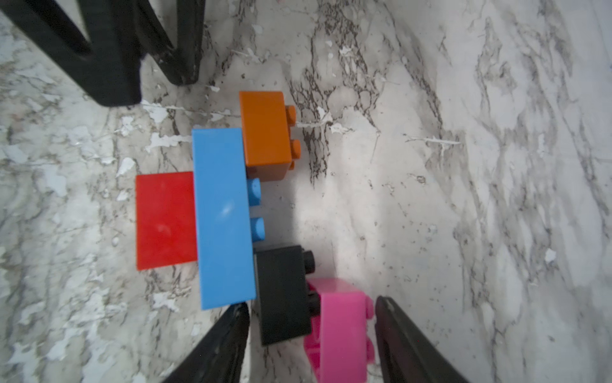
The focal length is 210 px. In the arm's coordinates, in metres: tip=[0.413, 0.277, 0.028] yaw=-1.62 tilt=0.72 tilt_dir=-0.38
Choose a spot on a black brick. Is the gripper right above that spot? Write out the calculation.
Black brick: pixel (281, 291)
Going straight down, the gripper lands at: (308, 312)
Error right in the image ≈ -0.015 m
Error up in the image ≈ 0.011 m
Image right, in the arm's axes = (cos(yaw), sin(yaw)) = (cos(-1.62), sin(-1.62)) = (-0.049, -0.999)
Image up, in the arm's axes = (-sin(yaw), cos(yaw)) = (0.999, -0.049)
Move = error right · image right + error up · image up = -0.015 · (-0.049, -0.999) + 0.011 · (0.999, -0.049) = (0.012, 0.014) m
Target = tip + move = (0.413, 0.277) + (0.012, 0.014) = (0.425, 0.291) m
Distance to move = √(0.012² + 0.014²) = 0.018 m
Lined up (within 0.02 m)? 0.018 < 0.02, so yes
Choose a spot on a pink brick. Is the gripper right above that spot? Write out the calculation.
Pink brick: pixel (341, 325)
Going straight down, the gripper lands at: (308, 312)
Error right in the image ≈ 0.008 m
Error up in the image ≈ 0.000 m
Image right, in the arm's axes = (cos(yaw), sin(yaw)) = (cos(-1.62), sin(-1.62)) = (-0.049, -0.999)
Image up, in the arm's axes = (-sin(yaw), cos(yaw)) = (0.999, -0.049)
Move = error right · image right + error up · image up = 0.008 · (-0.049, -0.999) + 0.000 · (0.999, -0.049) = (0.000, -0.008) m
Target = tip + move = (0.413, 0.277) + (0.000, -0.008) = (0.413, 0.269) m
Distance to move = √(0.000² + (-0.008)²) = 0.008 m
Lined up (within 0.02 m)? 0.008 < 0.02, so yes
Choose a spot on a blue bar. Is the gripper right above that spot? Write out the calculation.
Blue bar: pixel (221, 215)
Going straight down, the gripper lands at: (308, 312)
Error right in the image ≈ -0.038 m
Error up in the image ≈ 0.037 m
Image right, in the arm's axes = (cos(yaw), sin(yaw)) = (cos(-1.62), sin(-1.62)) = (-0.049, -0.999)
Image up, in the arm's axes = (-sin(yaw), cos(yaw)) = (0.999, -0.049)
Move = error right · image right + error up · image up = -0.038 · (-0.049, -0.999) + 0.037 · (0.999, -0.049) = (0.039, 0.036) m
Target = tip + move = (0.413, 0.277) + (0.039, 0.036) = (0.452, 0.313) m
Distance to move = √(0.039² + 0.036²) = 0.053 m
Lined up (within 0.02 m)? 0.053 ≥ 0.02, so no
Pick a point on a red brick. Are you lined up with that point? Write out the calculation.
Red brick: pixel (164, 219)
Going straight down, the gripper lands at: (308, 312)
Error right in the image ≈ -0.057 m
Error up in the image ≈ 0.035 m
Image right, in the arm's axes = (cos(yaw), sin(yaw)) = (cos(-1.62), sin(-1.62)) = (-0.049, -0.999)
Image up, in the arm's axes = (-sin(yaw), cos(yaw)) = (0.999, -0.049)
Move = error right · image right + error up · image up = -0.057 · (-0.049, -0.999) + 0.035 · (0.999, -0.049) = (0.038, 0.055) m
Target = tip + move = (0.413, 0.277) + (0.038, 0.055) = (0.451, 0.332) m
Distance to move = √(0.038² + 0.055²) = 0.067 m
Lined up (within 0.02 m)? 0.067 ≥ 0.02, so no
